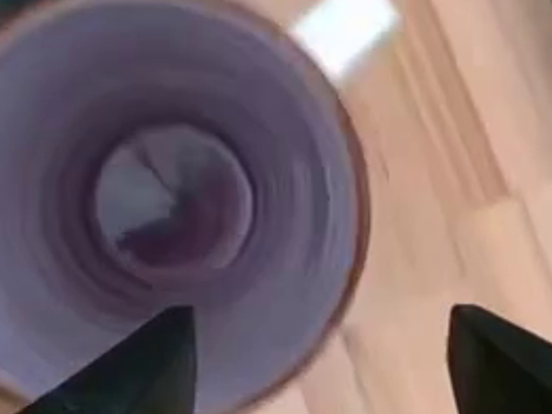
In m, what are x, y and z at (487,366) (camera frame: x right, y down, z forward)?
(0.028, 0.021, 0.091)

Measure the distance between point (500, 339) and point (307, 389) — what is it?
0.16 metres

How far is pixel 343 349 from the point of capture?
0.24 metres

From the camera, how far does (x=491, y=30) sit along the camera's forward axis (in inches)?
9.62

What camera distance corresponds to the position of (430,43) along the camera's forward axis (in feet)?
0.80

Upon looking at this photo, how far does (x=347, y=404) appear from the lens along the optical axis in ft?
0.80

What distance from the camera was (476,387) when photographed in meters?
0.10

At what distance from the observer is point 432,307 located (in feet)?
0.81

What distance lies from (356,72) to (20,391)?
15.7 centimetres

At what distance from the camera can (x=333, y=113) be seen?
14.4 centimetres

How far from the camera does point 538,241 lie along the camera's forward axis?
24.8 cm

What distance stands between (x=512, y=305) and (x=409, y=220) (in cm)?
4.9

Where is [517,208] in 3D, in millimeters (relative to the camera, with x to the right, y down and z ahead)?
(86, 0, 247)

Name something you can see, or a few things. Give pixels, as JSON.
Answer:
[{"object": "lilac mug", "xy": [140, 193]}]
